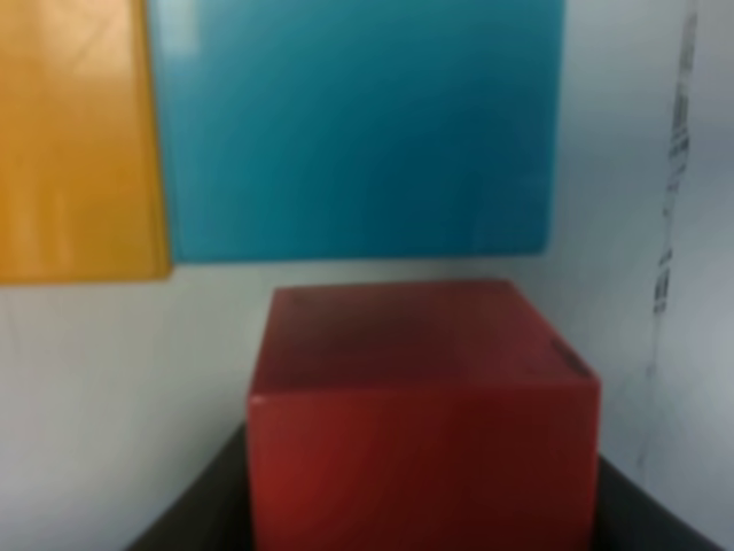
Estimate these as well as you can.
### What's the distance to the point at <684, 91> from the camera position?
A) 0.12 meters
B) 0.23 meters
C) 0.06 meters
A

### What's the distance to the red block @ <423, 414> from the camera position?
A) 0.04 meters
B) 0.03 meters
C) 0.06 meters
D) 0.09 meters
D

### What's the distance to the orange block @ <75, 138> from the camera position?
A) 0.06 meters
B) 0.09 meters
B

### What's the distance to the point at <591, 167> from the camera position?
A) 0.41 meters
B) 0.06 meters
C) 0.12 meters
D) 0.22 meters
C

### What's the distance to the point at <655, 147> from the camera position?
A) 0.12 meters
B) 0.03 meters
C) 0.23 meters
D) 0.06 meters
A

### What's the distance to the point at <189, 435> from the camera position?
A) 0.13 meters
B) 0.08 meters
A

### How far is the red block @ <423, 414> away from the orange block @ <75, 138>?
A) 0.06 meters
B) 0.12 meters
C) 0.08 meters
A

